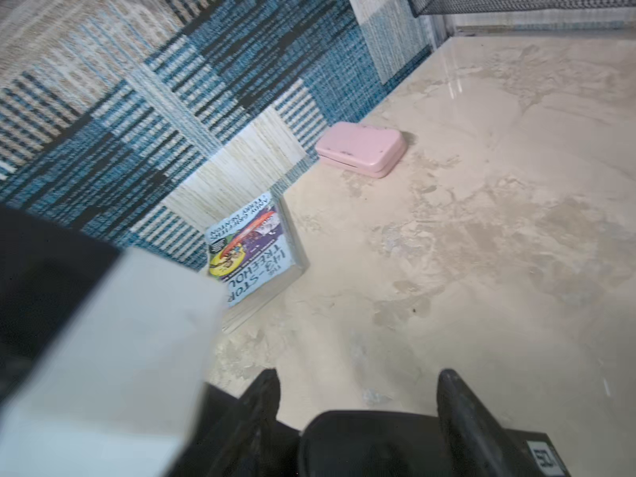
1. The pink case at pixel <366, 150> is the goal: which vertical direction on screen gets the book there?
Up
2. So in this frame, is the pink case at pixel <366, 150> off to the right or the left of the gripper?
Right
3. If the gripper moves 60cm straight forward, do its fingertips overshoot the position level with the book? Return a boolean.
True
